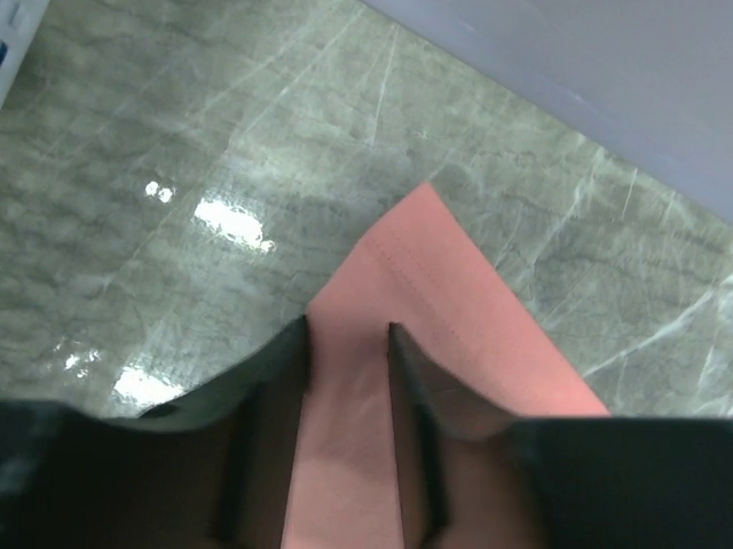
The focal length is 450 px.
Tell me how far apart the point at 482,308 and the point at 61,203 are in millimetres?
143

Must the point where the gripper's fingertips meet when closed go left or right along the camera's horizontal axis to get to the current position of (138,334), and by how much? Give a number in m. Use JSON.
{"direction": "left", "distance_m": 0.069}

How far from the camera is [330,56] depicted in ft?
0.48

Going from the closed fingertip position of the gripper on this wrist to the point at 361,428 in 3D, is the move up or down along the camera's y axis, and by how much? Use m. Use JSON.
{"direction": "down", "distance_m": 0.035}

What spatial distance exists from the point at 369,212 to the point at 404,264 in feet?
0.07

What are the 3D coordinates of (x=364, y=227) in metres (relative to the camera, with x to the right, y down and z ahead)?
(0.000, -0.017, 0.153)

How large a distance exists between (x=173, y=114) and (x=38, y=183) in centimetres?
4.7

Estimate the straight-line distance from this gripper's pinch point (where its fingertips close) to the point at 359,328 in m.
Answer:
0.006

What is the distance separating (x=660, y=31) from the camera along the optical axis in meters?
0.16

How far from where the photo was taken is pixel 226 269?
14.9cm

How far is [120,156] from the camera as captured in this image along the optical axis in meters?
0.14

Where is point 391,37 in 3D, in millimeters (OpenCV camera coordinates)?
(9, -80, 148)

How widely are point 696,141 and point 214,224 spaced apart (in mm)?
177

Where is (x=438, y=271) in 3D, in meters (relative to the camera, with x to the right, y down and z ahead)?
(0.025, -0.002, 0.156)

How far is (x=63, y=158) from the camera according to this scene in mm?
138

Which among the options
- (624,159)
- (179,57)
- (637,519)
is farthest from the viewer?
(624,159)

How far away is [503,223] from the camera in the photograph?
0.16 meters

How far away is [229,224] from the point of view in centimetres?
14.7

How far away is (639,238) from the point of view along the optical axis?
16.7 centimetres

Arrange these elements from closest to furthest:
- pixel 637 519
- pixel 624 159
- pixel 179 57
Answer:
pixel 637 519 < pixel 179 57 < pixel 624 159

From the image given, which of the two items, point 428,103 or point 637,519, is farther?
point 428,103

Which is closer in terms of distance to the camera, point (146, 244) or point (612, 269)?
point (146, 244)

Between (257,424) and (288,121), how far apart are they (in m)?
0.11

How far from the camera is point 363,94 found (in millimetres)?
149

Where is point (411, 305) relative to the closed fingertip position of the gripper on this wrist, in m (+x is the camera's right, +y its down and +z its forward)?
(0.022, -0.008, 0.006)

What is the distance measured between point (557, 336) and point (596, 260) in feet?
0.10

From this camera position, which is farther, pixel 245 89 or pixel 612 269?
pixel 612 269
